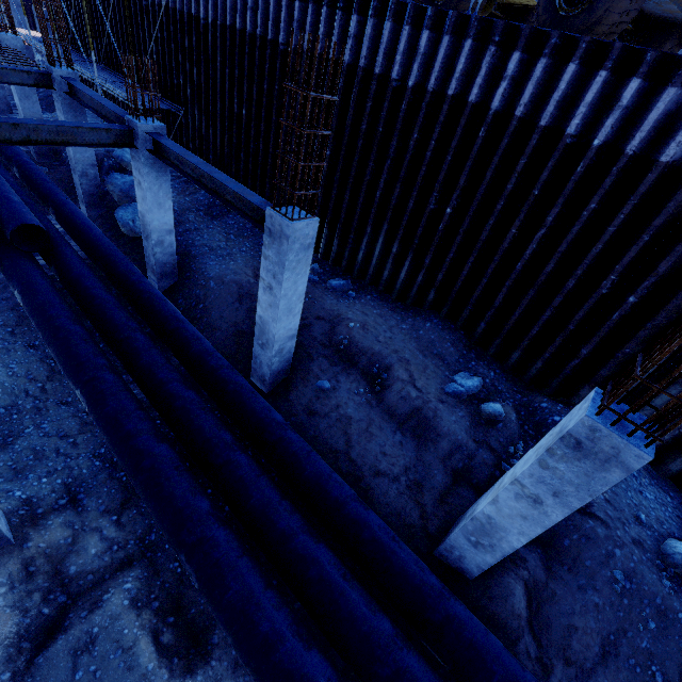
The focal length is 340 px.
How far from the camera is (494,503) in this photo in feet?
14.5

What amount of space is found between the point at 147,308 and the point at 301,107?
16.9ft

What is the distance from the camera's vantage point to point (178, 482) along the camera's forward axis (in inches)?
184

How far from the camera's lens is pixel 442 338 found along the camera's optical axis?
8.51 meters

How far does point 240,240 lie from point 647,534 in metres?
12.3

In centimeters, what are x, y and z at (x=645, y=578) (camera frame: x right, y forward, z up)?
(469, 525, -365)

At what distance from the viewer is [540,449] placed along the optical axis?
3984 millimetres

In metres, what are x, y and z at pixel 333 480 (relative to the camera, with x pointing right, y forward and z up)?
(-0.12, 5.22, -2.13)

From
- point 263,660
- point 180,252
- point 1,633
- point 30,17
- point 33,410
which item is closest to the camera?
point 263,660

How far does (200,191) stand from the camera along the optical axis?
13383mm

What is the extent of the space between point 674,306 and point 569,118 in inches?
148

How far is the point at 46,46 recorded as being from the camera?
30.3 feet

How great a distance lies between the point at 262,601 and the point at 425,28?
1018cm

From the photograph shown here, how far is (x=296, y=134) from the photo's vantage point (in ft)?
15.0

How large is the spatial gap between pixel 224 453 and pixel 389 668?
10.8 ft

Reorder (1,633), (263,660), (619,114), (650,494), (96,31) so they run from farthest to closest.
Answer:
(96,31)
(650,494)
(619,114)
(1,633)
(263,660)

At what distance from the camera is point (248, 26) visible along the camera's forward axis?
9.90 metres

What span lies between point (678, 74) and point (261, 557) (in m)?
9.86

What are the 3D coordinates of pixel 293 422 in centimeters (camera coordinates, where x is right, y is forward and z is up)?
(-99, 712, -170)

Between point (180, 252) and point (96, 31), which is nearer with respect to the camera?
point (180, 252)

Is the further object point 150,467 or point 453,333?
point 453,333

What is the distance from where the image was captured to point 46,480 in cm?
585

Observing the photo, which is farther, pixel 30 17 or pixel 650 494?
pixel 30 17
